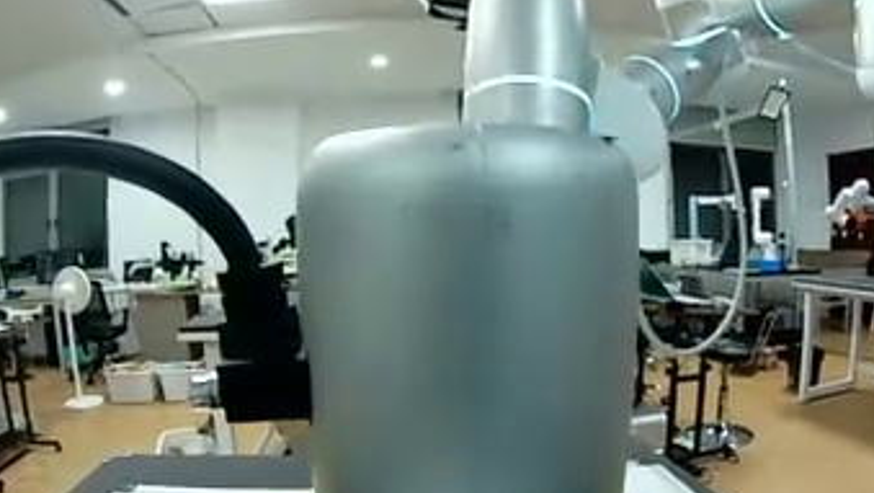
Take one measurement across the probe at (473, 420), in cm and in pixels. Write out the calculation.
Real size ~ 5.0 cm
Edge pixels: (316, 425), (630, 416)
Size in the image = sqrt((630 - 316)**2 + (425 - 416)**2) = 314 px
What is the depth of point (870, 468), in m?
1.902
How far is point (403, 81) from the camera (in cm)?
477.7
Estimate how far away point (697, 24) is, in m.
0.611
